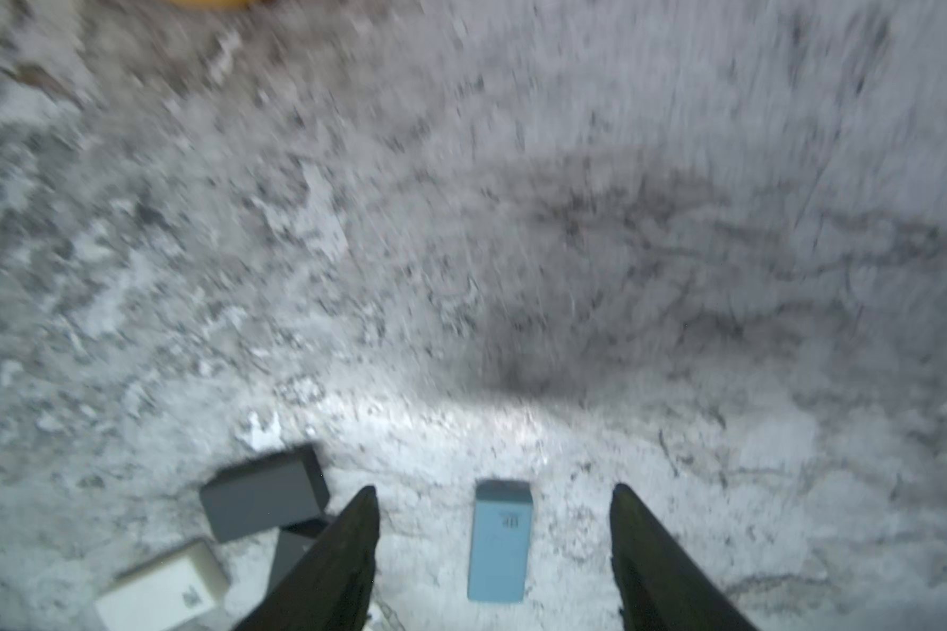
How much space is there between your fingertips and the white eraser seen at (178, 586) in centimetres? Answer in a sentence.

From the fingertips, the distance to the white eraser seen at (178, 586) comes to 15.5 cm.

distance from fingertips to the blue eraser seen at (504, 504) in centimetres? Answer in a sentence.

The gap from the gripper tips to the blue eraser seen at (504, 504) is around 6.2 cm.

Is the black eraser seen at (259, 495) inside 20 cm of the manipulator's finger tips?

Yes.

